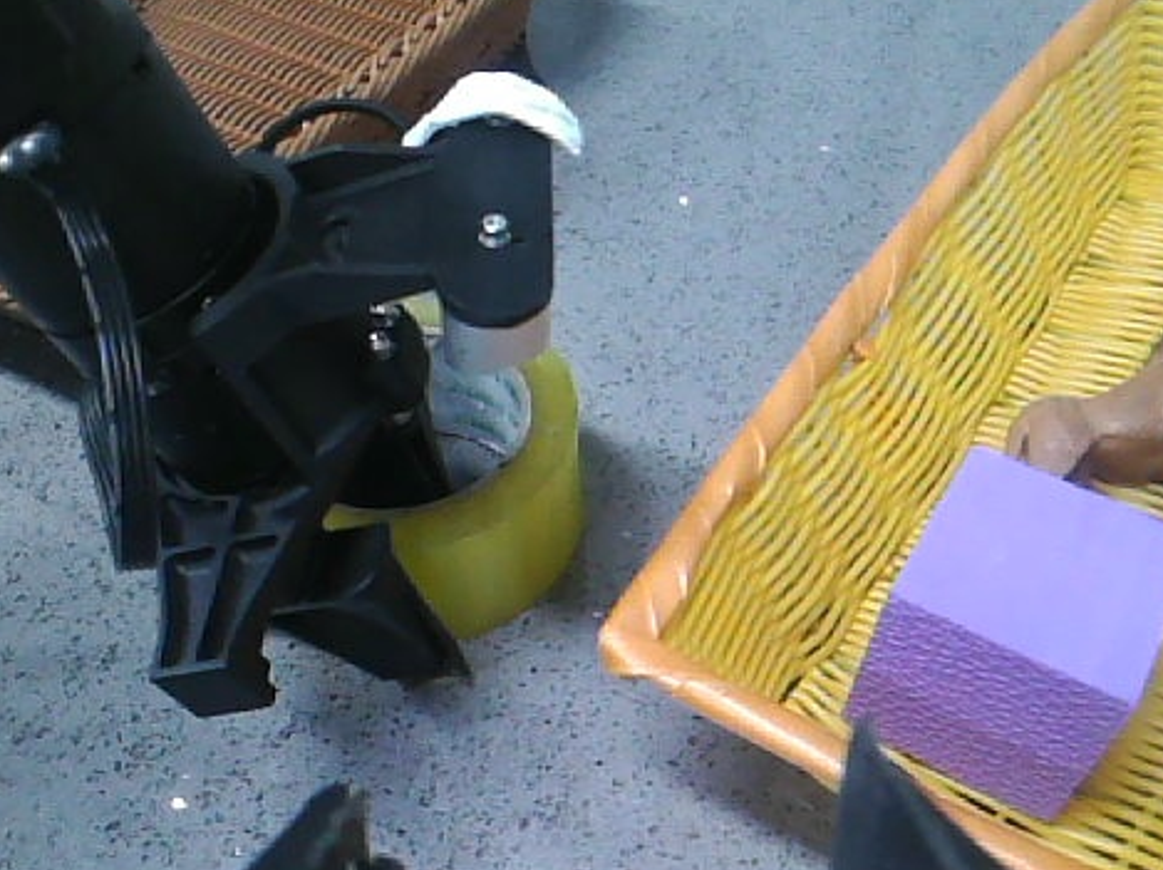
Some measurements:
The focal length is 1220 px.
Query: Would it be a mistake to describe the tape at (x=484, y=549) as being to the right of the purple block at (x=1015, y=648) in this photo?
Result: yes
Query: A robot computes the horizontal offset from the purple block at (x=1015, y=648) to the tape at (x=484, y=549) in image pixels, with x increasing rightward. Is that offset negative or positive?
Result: negative
